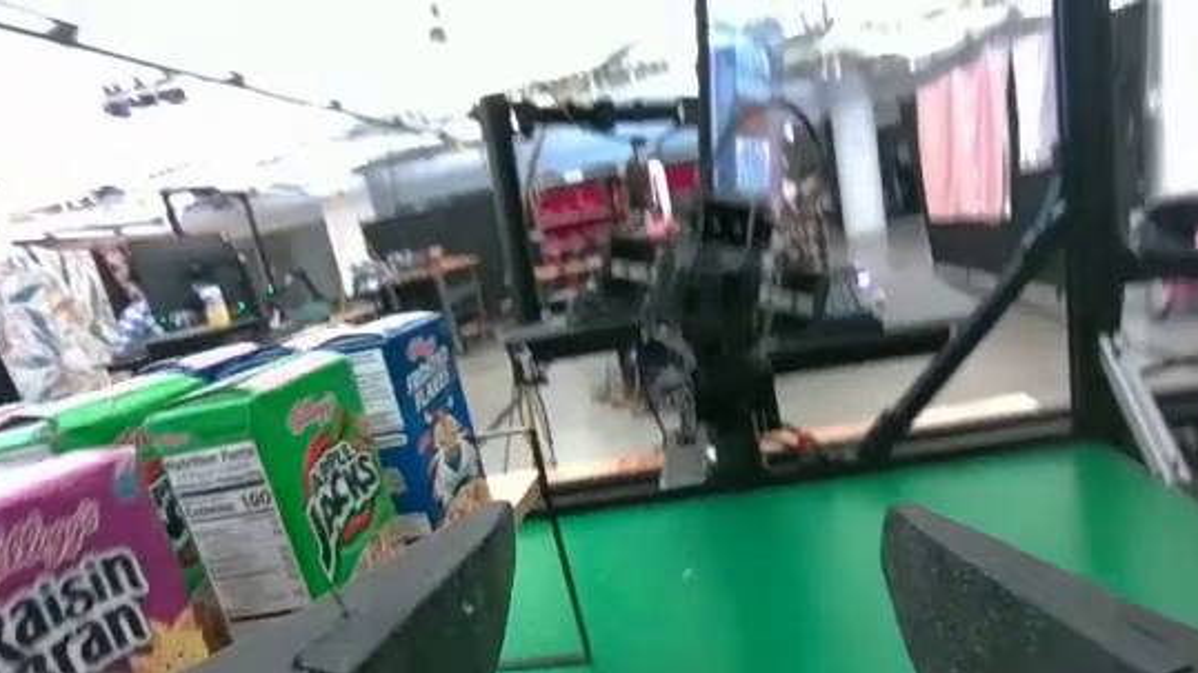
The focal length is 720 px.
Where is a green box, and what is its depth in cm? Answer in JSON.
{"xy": [261, 440], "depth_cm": 24.3}
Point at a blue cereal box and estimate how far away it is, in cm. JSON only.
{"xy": [394, 347], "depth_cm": 35.2}
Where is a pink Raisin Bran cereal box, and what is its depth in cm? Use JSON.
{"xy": [54, 598], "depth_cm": 16.6}
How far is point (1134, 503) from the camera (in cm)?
58.7
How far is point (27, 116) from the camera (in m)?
4.42
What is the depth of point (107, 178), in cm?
463.8
